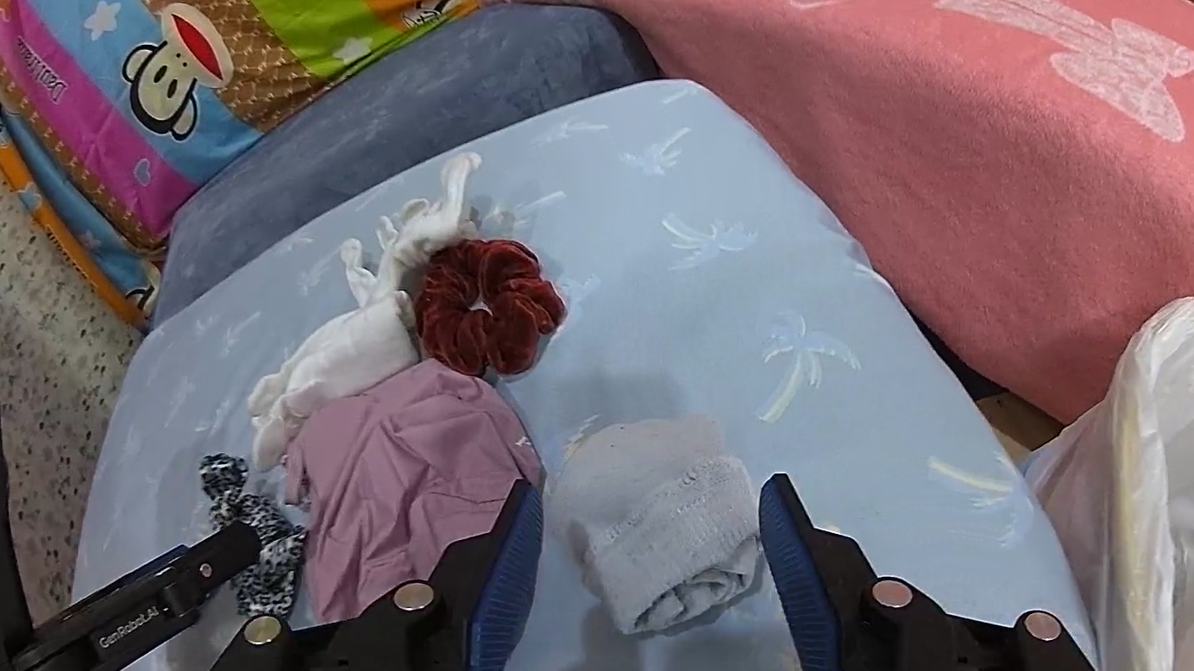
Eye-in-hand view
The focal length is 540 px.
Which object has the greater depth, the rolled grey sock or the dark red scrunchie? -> the dark red scrunchie
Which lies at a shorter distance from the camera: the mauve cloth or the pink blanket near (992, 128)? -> the mauve cloth
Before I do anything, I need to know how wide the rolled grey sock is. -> 53 millimetres
